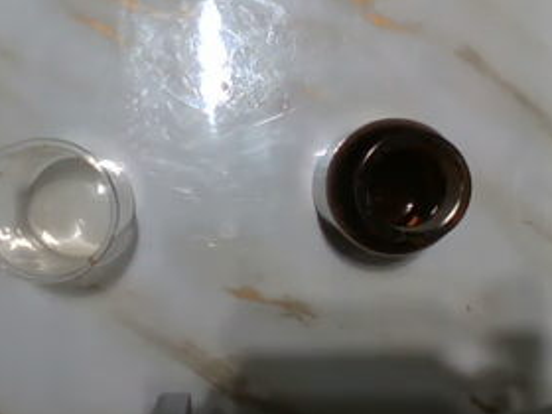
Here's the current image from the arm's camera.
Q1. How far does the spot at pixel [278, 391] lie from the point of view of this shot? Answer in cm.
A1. 43.0 centimeters

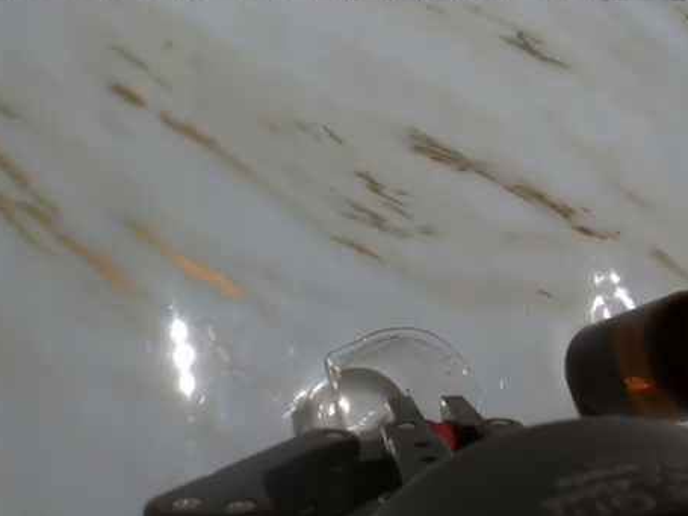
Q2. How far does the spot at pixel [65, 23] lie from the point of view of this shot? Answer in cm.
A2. 34.8 centimeters

